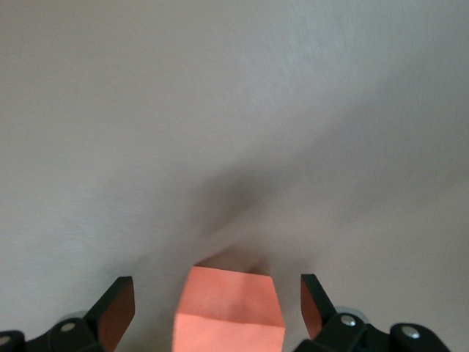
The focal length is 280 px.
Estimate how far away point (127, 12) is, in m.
0.190
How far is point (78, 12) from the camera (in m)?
0.190
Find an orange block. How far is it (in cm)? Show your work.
Pixel: (229, 312)
Edge pixels: (177, 309), (280, 309)
Span in the image = 280 - 177 = 103 px
Physical span ≈ 6.3 cm
Distance from the camera = focal length · physical span / span in the image = 280 · 6.3 / 103 = 17.1 cm
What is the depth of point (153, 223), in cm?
20.9
